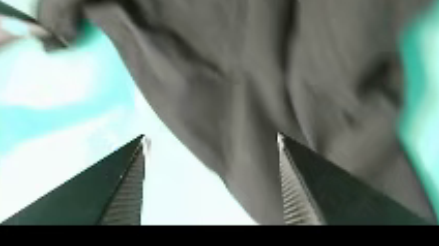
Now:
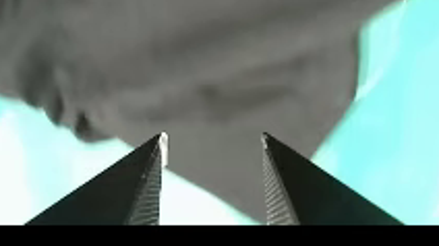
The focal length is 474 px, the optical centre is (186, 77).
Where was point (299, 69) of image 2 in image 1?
out of view
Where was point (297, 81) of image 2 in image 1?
out of view
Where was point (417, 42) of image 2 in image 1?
out of view
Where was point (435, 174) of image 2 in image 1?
out of view
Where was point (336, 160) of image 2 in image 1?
out of view
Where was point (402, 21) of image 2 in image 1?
out of view
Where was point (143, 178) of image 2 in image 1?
on the gripper
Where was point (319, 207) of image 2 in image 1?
on the gripper
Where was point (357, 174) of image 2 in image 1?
out of view
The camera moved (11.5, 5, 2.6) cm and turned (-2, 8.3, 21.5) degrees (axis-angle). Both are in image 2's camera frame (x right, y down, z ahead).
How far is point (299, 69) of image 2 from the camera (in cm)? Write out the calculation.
Match in image 1: out of view, so can't triangulate
Depth ≈ 31.8 cm
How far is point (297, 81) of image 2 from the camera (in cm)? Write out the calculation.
Match in image 1: out of view, so can't triangulate
Depth ≈ 32.2 cm
